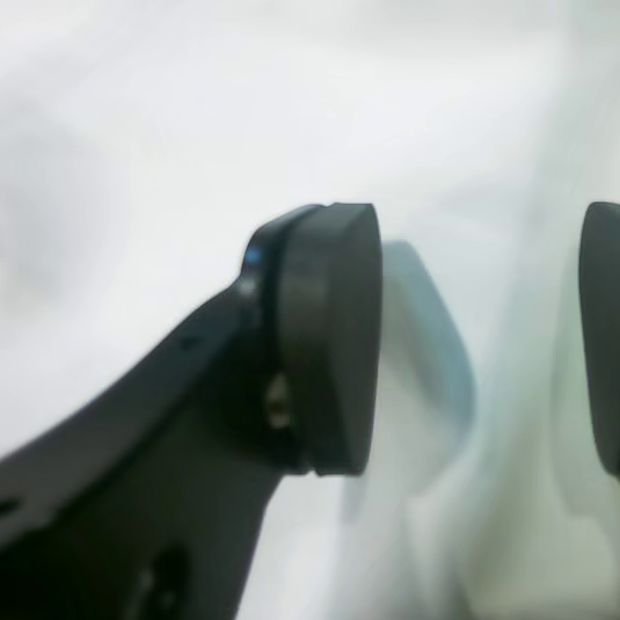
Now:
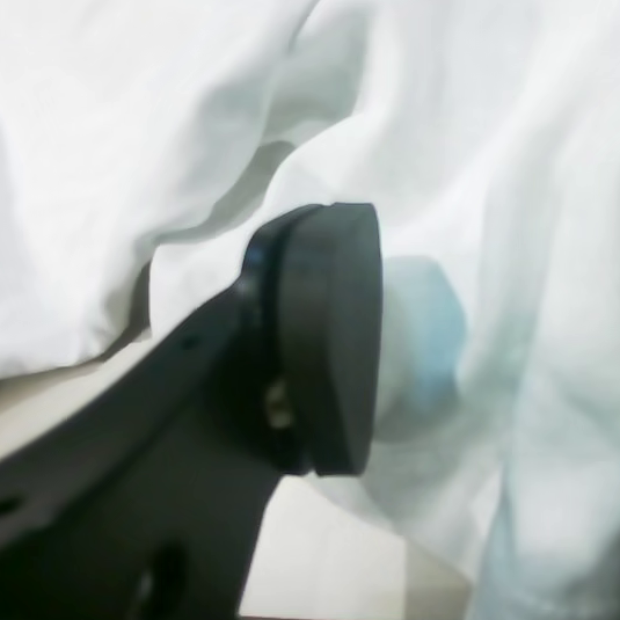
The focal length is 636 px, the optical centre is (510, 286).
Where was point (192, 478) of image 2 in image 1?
on the gripper
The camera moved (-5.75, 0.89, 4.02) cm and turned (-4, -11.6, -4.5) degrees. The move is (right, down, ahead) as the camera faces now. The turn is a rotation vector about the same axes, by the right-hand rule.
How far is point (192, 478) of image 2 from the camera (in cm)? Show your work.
Match in image 1: it moves with the camera, so can't triangulate
Depth ≈ 7.2 cm
